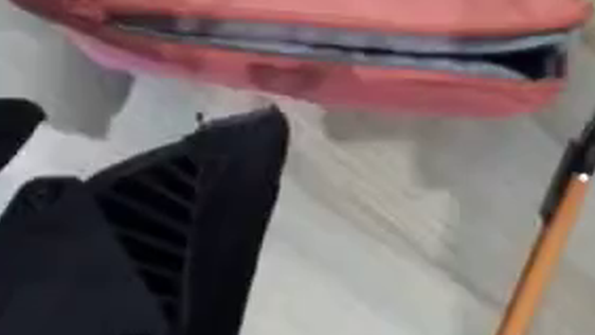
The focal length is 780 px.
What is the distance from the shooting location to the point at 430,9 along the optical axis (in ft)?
0.907

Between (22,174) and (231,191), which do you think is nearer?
(231,191)

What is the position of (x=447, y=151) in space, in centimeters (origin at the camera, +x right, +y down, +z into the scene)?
(7.4, -0.7, 38.3)

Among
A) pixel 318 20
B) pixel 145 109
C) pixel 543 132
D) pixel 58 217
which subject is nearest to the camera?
pixel 58 217

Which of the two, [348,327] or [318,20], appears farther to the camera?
[348,327]

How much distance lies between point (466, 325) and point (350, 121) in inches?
4.98

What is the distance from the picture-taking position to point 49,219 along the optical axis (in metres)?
0.145

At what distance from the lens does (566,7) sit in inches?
10.93

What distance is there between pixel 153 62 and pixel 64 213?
0.169 metres

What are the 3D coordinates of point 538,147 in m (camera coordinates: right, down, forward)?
(0.119, -0.009, 0.375)

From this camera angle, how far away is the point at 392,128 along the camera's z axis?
1.257 ft

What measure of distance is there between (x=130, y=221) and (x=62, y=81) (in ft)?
0.879

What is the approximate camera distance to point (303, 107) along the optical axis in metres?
0.386

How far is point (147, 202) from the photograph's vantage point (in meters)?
0.156

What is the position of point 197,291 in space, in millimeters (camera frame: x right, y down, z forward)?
(-16, 20, 139)

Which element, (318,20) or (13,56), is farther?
(13,56)

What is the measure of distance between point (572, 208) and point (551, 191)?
14 mm

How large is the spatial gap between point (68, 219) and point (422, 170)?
263 millimetres

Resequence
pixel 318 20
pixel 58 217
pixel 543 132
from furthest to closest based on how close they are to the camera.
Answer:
pixel 543 132
pixel 318 20
pixel 58 217

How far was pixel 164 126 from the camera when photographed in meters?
0.401

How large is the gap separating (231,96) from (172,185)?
234mm

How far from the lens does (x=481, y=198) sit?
388 millimetres

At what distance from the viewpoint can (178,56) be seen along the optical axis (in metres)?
0.294
